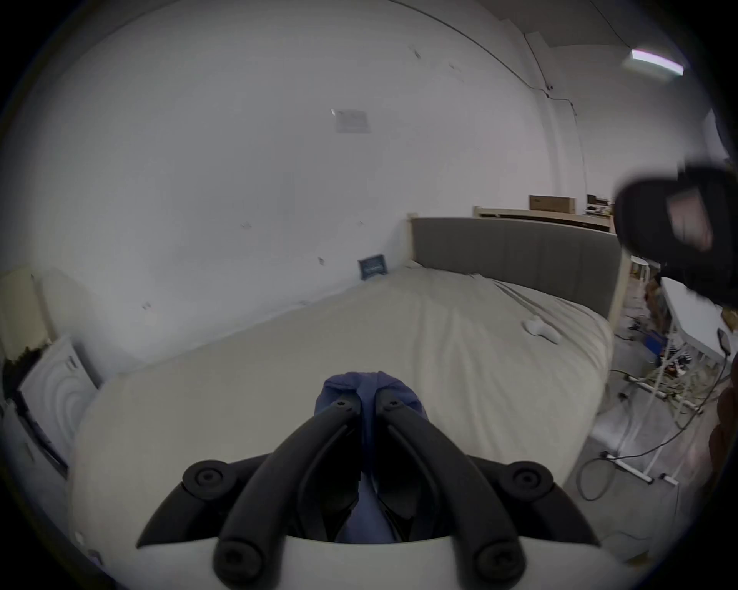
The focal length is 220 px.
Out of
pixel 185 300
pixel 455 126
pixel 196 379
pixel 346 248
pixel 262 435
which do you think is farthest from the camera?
pixel 455 126

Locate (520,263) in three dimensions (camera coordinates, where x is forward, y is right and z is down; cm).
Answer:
(75.4, 61.9, -13.2)

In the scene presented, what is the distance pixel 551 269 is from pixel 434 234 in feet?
2.15

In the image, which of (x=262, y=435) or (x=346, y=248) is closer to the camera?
(x=262, y=435)

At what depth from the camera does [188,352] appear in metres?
0.74

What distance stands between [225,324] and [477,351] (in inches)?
43.78

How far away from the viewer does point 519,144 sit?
1.98 meters

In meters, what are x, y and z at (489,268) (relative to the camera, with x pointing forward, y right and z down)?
(0.897, 0.550, -0.124)

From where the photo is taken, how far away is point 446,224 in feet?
3.47

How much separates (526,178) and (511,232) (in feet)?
8.36

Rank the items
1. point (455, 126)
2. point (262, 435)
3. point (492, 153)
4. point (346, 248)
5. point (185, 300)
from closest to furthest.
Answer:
point (262, 435), point (185, 300), point (346, 248), point (455, 126), point (492, 153)

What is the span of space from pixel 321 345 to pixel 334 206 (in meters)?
0.77

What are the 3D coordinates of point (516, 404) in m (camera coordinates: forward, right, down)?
(0.376, 0.326, 0.242)

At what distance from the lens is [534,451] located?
0.867 ft

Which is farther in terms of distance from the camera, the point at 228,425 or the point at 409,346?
the point at 409,346

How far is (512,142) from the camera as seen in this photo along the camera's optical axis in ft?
6.17

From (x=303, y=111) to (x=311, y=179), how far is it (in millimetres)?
419

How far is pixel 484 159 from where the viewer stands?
1.66 meters

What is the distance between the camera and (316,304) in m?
1.05

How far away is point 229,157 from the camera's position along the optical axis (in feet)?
2.51

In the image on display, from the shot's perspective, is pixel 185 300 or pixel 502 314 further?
pixel 185 300

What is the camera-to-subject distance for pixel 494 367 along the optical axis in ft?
1.61

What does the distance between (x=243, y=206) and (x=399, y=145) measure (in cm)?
103.3
